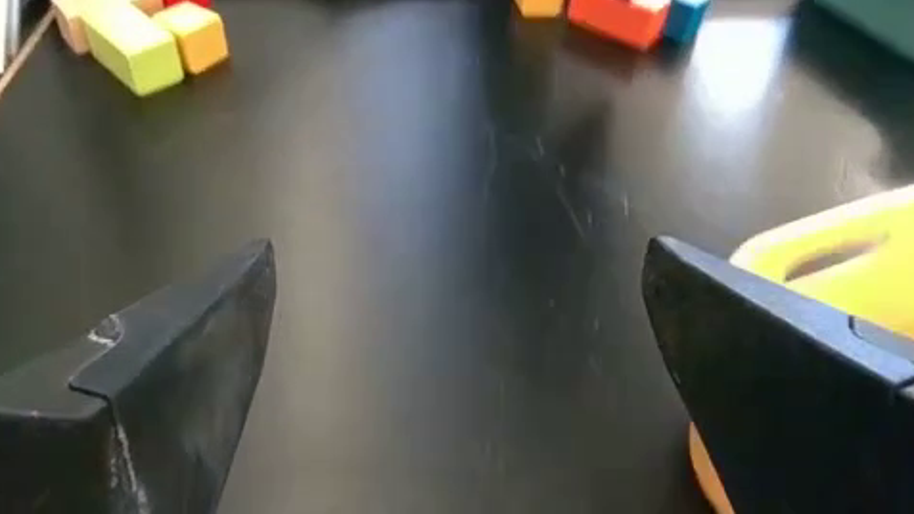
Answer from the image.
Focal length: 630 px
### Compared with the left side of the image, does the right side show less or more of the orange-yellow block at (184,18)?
less

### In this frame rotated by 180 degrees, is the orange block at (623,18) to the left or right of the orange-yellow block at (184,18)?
left

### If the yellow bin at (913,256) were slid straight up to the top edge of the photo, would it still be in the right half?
yes

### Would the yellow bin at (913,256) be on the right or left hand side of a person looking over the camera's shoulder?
right

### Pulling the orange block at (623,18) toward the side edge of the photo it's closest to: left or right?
right

